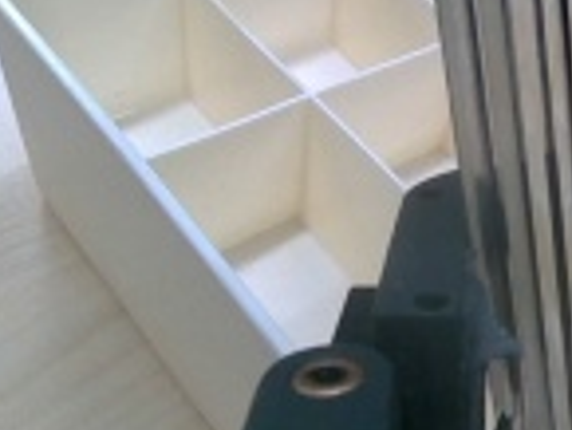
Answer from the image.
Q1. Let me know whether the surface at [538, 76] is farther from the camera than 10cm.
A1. No.

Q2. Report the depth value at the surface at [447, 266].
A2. About 8.2cm.

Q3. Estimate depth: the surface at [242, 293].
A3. About 14.8cm.

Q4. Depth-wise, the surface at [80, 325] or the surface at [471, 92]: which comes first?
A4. The surface at [471, 92].

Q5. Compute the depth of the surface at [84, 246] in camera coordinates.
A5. About 23.7cm.

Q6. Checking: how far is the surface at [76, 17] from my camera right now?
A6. About 24.3cm.

